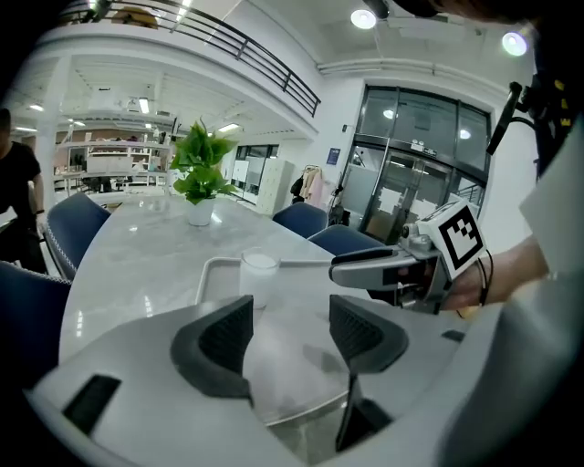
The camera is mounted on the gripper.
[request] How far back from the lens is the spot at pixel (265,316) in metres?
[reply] 0.19 metres
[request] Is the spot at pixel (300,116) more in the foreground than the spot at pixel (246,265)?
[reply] no
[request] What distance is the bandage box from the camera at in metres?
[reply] I don't see any bandage box in this image.
